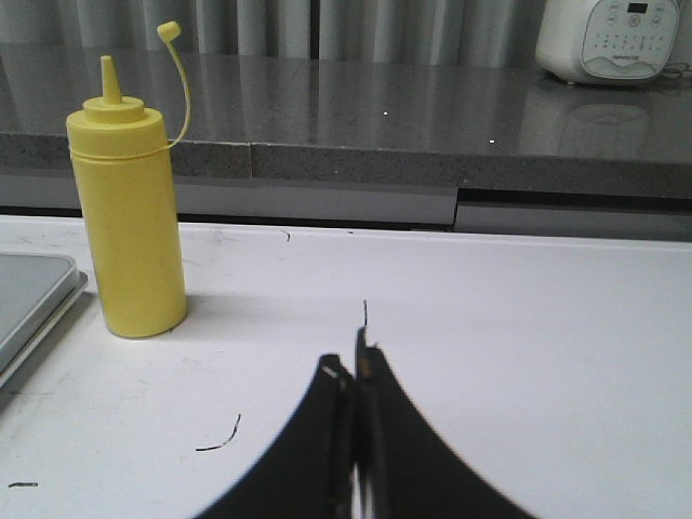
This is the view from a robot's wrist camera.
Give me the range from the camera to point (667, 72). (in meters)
1.020 m
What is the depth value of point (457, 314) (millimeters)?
457 mm
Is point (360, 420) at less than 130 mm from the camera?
yep
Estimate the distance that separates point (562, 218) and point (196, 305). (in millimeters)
404 mm
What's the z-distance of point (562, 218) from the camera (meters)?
0.597 m
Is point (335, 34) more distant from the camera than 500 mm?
yep
